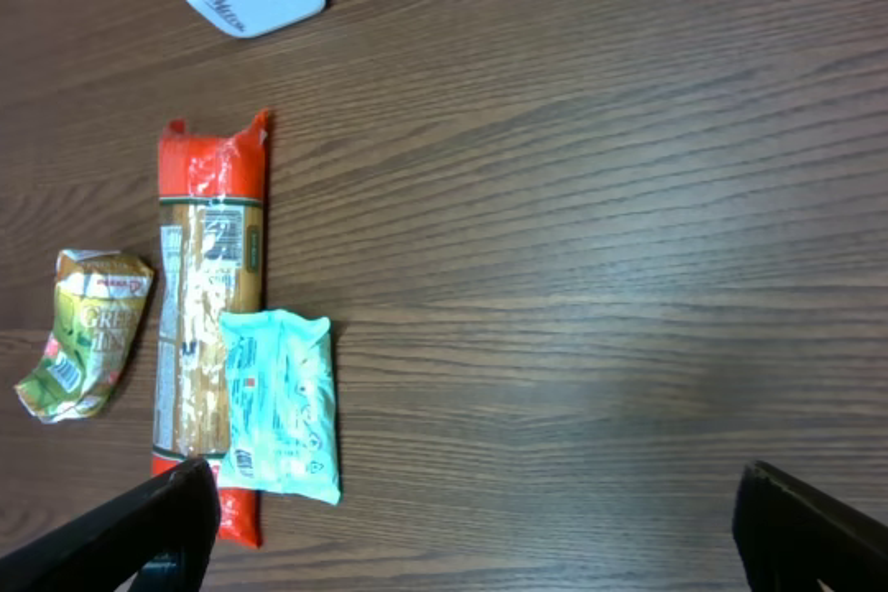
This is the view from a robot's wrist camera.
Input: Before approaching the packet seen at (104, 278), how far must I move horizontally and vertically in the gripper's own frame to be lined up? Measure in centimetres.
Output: 27.9 centimetres to the left, 8.3 centimetres down.
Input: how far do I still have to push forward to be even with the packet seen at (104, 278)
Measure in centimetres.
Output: 29.1 centimetres.
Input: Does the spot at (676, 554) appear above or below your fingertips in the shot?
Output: Below.
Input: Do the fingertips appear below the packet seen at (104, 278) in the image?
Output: Yes.
